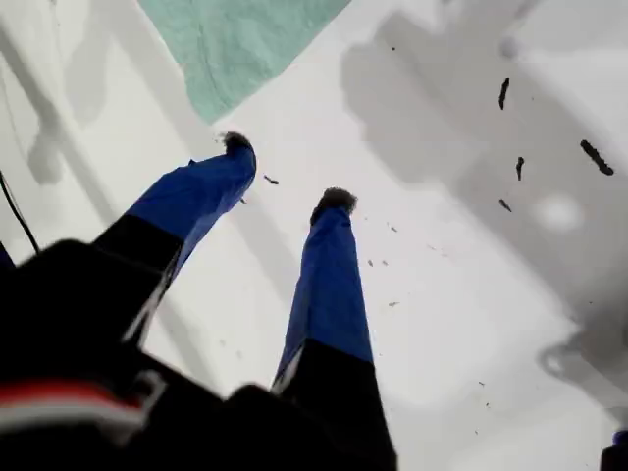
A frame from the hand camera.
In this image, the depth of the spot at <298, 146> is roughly 9.3 inches.
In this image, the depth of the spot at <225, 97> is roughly 10.0 inches.
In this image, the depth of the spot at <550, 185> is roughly 7.0 inches.
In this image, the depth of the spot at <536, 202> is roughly 7.2 inches.
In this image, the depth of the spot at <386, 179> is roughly 8.5 inches.
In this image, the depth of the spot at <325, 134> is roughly 8.9 inches.
